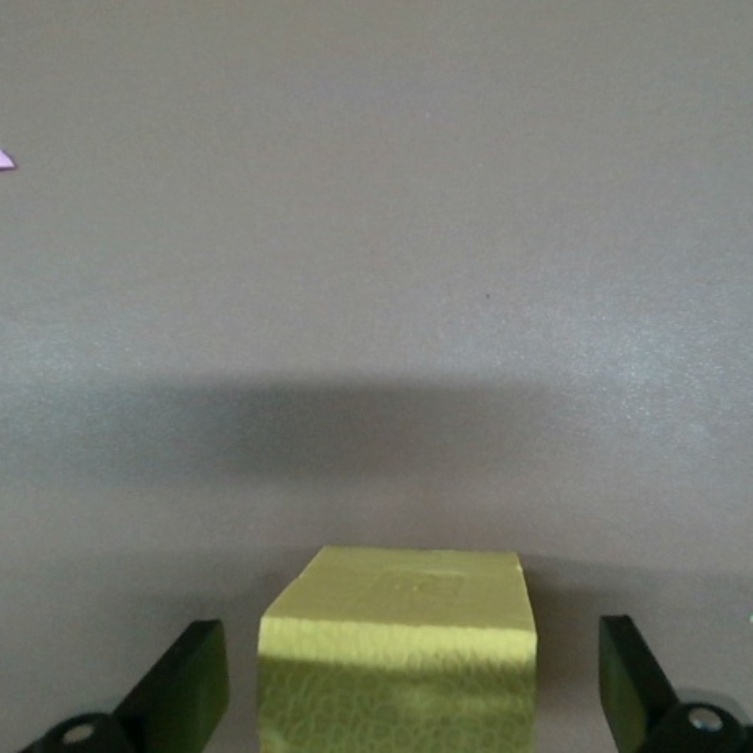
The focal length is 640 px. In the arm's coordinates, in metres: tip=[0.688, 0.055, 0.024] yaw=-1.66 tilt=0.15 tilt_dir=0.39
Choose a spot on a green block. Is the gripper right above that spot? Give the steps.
Green block: at (398, 653)
Going straight down, the gripper lands at: (413, 626)
Error right in the image ~ 0.001 m
Error up in the image ~ 0.006 m, ignoring height (the point only appears below the landing spot because of the viewpoint)
Image right, in the arm's axes = (cos(yaw), sin(yaw)) = (cos(-1.66), sin(-1.66)) = (-0.089, -0.996)
Image up, in the arm's axes = (-sin(yaw), cos(yaw)) = (0.996, -0.089)
Move = error right * image right + error up * image up = 0.001 * (-0.089, -0.996) + 0.006 * (0.996, -0.089) = (0.006, -0.002) m
Target = tip + move = (0.688, 0.055) + (0.006, -0.002) = (0.694, 0.053) m
Distance to move = sqrt(0.006**2 + (-0.002)**2) = 0.006 m
Lined up (within 0.02 m)? 0.006 < 0.02, so yes
